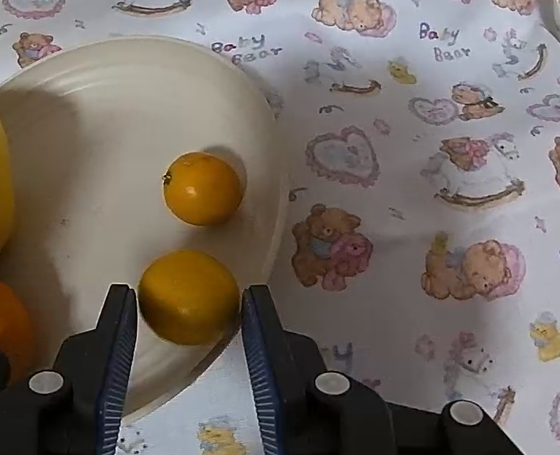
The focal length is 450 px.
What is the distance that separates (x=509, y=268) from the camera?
0.164m

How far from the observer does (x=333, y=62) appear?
0.724 ft

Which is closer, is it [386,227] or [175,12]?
[386,227]

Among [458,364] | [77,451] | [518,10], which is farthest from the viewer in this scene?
[518,10]

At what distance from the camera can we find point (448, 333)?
0.155 m

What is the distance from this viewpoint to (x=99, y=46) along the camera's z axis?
20.5 centimetres

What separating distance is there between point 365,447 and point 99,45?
21.7cm

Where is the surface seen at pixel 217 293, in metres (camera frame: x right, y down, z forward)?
(-0.016, 0.018, 0.119)

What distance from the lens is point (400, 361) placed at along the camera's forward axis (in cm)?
14.8

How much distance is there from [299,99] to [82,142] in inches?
4.21

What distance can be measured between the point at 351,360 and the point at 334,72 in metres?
0.138

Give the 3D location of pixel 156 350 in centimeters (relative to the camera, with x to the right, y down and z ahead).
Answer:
(-4.1, 4.4, 14.9)

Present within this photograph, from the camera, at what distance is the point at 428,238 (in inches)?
6.79

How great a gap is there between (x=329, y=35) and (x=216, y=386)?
0.193 m

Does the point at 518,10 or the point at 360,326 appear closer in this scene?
the point at 360,326

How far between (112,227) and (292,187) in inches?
3.01

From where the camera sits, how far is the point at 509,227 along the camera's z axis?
172 mm

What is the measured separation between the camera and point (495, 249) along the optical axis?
168 millimetres

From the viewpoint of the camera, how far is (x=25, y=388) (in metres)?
0.072

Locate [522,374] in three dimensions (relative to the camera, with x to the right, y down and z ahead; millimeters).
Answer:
(93, 56, 146)

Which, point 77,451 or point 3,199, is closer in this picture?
point 77,451

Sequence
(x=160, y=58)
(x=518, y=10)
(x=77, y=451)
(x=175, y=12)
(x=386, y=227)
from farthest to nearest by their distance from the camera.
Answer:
(x=518, y=10) → (x=175, y=12) → (x=160, y=58) → (x=386, y=227) → (x=77, y=451)

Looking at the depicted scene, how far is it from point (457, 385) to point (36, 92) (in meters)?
0.241
